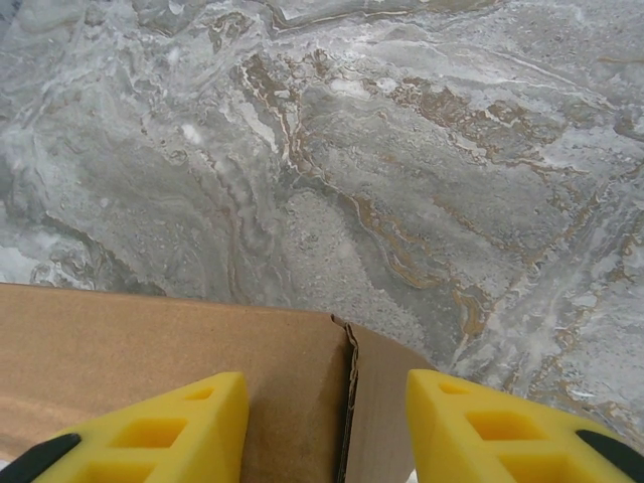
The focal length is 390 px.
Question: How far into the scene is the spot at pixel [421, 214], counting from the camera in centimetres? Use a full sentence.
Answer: The distance from the camera to the spot at pixel [421, 214] comes out to 26.7cm.

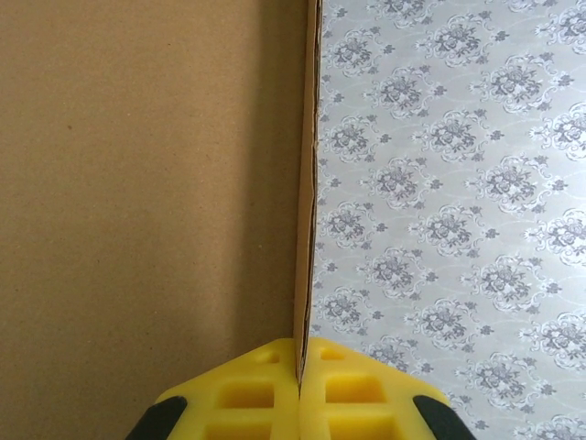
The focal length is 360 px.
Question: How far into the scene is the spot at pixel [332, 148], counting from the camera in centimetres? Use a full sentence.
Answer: The distance from the camera to the spot at pixel [332, 148] comes out to 49.1cm.

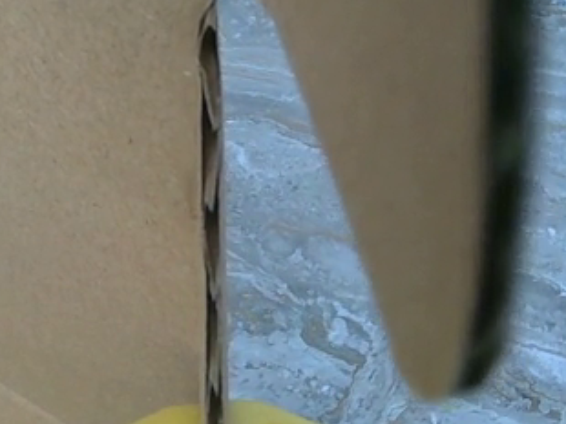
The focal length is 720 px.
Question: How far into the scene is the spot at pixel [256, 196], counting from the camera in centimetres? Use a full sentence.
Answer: The distance from the camera to the spot at pixel [256, 196] comes out to 31.0cm.

